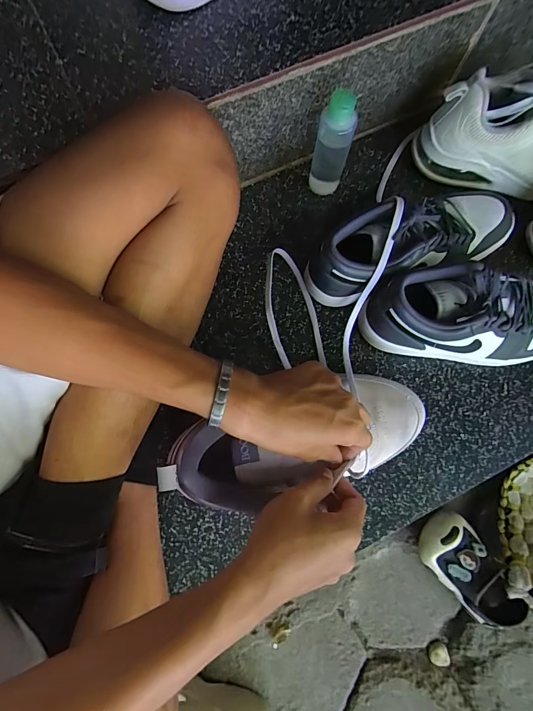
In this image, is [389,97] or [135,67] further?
[389,97]

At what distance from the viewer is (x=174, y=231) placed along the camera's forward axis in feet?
1.049

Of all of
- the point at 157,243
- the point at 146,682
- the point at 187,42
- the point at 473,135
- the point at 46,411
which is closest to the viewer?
the point at 146,682

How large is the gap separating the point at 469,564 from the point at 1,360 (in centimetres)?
60.1

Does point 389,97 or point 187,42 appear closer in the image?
point 187,42

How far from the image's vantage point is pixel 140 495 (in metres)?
0.389

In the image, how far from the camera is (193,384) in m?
0.283

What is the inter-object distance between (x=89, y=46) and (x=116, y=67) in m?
0.037

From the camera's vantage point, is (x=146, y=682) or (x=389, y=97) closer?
(x=146, y=682)

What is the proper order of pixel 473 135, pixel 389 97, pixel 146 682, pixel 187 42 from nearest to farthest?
pixel 146 682
pixel 187 42
pixel 473 135
pixel 389 97

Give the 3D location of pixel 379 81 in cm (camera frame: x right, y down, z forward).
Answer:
(14.5, -35.2, 47.2)

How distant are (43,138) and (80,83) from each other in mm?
73

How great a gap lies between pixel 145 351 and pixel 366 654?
1.874 feet

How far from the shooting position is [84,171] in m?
0.318

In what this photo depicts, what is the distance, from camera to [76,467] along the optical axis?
33.4cm

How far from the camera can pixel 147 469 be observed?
406 mm

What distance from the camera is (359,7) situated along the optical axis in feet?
1.339

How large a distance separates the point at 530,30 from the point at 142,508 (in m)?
0.821

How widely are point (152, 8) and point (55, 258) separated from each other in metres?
0.304

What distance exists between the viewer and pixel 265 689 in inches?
20.43

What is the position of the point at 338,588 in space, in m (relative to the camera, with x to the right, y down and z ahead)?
(0.108, 0.349, 0.551)

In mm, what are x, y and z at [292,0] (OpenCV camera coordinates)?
(29, -399, 414)

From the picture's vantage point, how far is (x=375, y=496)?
44.5 centimetres
